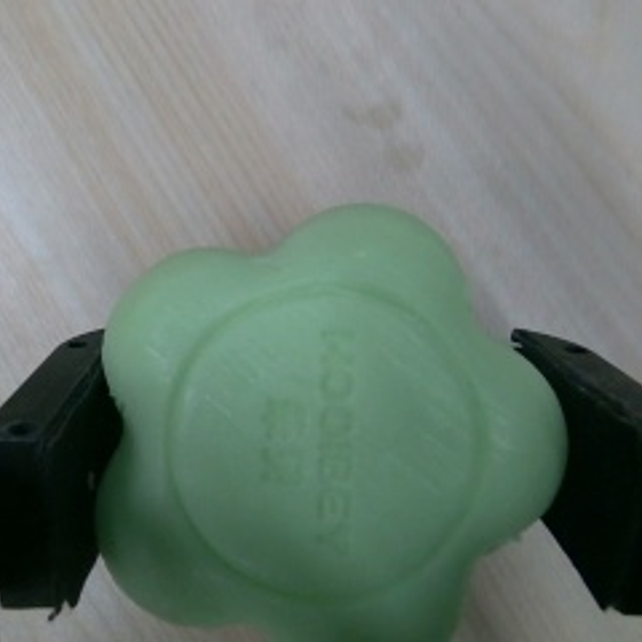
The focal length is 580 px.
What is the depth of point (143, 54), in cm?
12.5
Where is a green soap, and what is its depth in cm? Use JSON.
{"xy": [341, 456], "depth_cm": 6.8}
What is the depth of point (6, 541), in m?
0.068
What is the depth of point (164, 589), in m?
0.073
